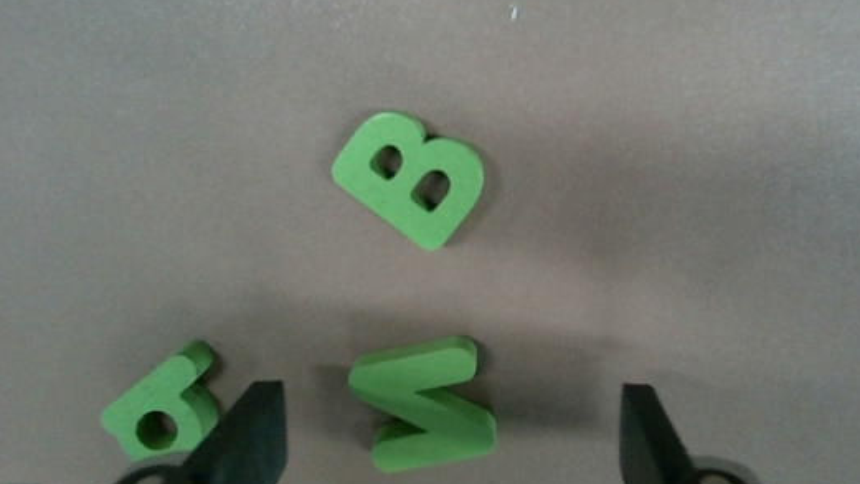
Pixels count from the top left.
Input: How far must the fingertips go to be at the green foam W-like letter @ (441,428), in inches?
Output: Around 0.3 inches to the green foam W-like letter @ (441,428).
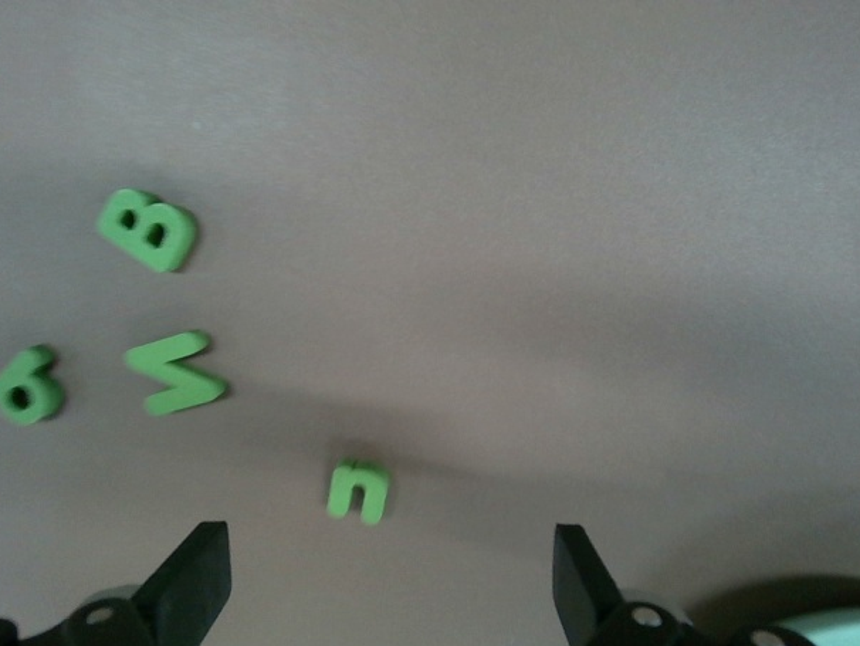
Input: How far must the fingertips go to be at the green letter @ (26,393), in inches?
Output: Around 7.3 inches to the green letter @ (26,393).
